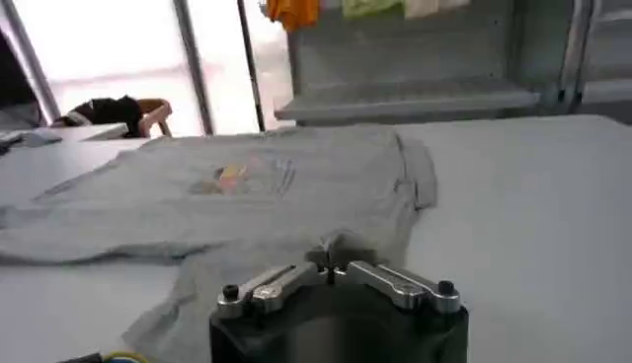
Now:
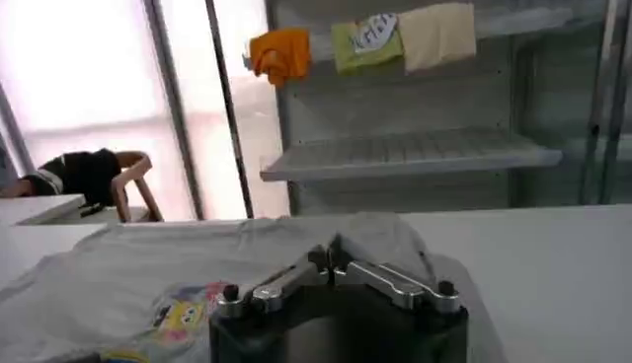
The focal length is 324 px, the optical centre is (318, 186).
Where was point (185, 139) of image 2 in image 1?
[200, 85]
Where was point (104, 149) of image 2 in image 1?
[126, 96]
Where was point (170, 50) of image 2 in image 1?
[186, 0]
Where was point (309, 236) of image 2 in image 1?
[319, 135]
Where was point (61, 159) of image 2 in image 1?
[89, 104]
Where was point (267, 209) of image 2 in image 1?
hidden
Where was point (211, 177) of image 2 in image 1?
[226, 124]
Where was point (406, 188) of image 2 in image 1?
hidden
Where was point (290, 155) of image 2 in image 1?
[301, 99]
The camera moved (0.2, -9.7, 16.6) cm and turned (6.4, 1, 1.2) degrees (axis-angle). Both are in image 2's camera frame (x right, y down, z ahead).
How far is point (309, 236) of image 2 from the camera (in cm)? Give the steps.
Same point in image 1: (319, 135)
Lens distortion: small
Corrected for the turn = (319, 135) rotated by (-6.4, -1, -1.2) degrees = (313, 172)
Shift in y = 172 − 236 = -64 px
Pixels from centre = 172 − 186 = -14 px
Depth = (focal length × move down − pixels from centre × move ahead) ÷ shift = (324 × (-9.7) − (-14) × 16.6) ÷ (-64) = (-3142.8 − (-232.4)) ÷ (-64) = -2910.4 ÷ (-64) = 45.5 cm
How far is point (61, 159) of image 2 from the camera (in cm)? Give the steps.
Same point in image 1: (89, 104)
Lens distortion: small
Corrected for the turn = (89, 104) rotated by (-6.4, -1, -1.2) degrees = (84, 146)
Shift in x = 84 − 61 = 23 px
Pixels from centre = 84 − 318 = -234 px
Depth = (focal length × move right − pixels from centre × move ahead) ÷ shift = (324 × 0.2 − (-234) × 16.6) ÷ 23 = (64.8 − (-3884.4)) ÷ 23 = 3949.2 ÷ 23 = 171.7 cm
